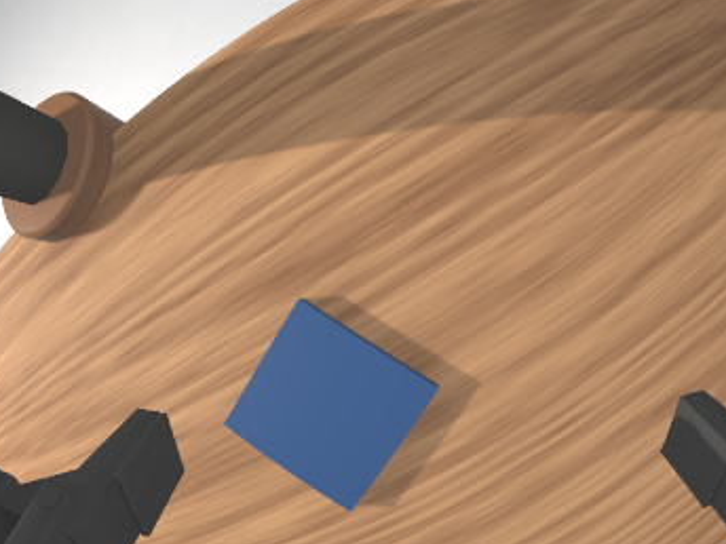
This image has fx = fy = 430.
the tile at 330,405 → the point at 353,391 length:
0.012 m
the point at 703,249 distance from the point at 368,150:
0.165 m
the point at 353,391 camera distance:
0.170 m
